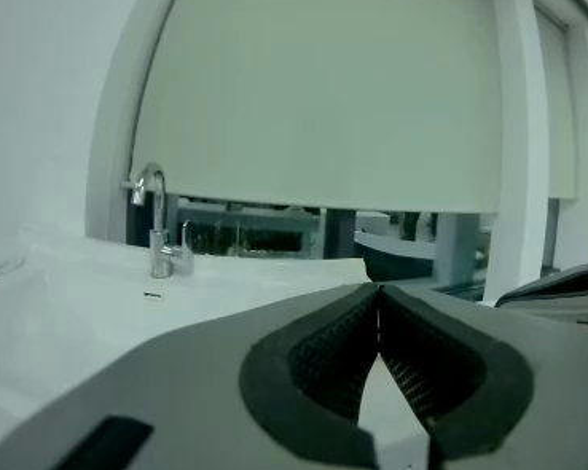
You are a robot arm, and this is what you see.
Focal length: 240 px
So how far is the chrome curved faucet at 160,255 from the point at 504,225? 132.2 centimetres
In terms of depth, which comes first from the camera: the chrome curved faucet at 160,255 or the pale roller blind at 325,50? The chrome curved faucet
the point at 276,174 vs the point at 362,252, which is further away The point at 362,252
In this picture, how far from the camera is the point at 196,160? 77.2 centimetres
